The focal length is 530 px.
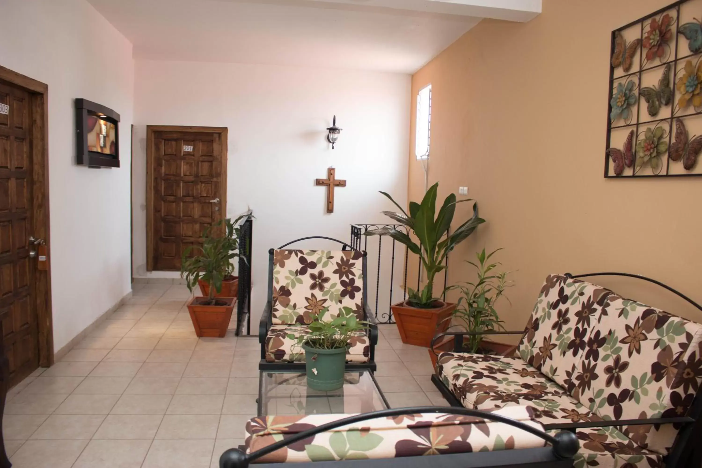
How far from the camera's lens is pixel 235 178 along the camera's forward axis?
7.01m

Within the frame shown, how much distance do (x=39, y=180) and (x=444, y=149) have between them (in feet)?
12.7

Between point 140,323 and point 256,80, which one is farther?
point 256,80

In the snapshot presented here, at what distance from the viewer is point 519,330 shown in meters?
3.98

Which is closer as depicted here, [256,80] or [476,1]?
[476,1]

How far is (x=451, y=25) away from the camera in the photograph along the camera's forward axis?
16.2ft

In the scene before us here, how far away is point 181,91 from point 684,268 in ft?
20.3

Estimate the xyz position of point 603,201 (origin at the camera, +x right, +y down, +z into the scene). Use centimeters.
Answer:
(140, -18, 291)

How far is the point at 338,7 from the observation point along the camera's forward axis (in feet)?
12.6

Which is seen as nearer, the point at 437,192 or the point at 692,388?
the point at 692,388

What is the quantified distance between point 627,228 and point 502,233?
1.54 metres

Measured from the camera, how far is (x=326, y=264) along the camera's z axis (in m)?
3.69

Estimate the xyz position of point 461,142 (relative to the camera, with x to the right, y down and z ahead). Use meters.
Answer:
(1.10, -0.92, 5.23)

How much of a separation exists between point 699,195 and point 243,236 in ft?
13.0

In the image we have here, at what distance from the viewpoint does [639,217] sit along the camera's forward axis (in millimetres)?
2623

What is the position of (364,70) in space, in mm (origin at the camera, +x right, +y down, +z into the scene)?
(187, -2204, 7074)

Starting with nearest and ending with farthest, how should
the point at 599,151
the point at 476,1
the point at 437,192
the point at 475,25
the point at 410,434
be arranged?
the point at 410,434 < the point at 599,151 < the point at 476,1 < the point at 475,25 < the point at 437,192

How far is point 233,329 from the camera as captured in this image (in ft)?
16.6

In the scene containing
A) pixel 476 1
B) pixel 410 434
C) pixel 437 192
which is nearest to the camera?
pixel 410 434

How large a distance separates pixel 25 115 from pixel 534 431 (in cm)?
376

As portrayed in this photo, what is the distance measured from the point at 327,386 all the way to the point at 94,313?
3230 mm

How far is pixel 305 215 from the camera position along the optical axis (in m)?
7.18

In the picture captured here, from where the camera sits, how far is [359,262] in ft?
12.2
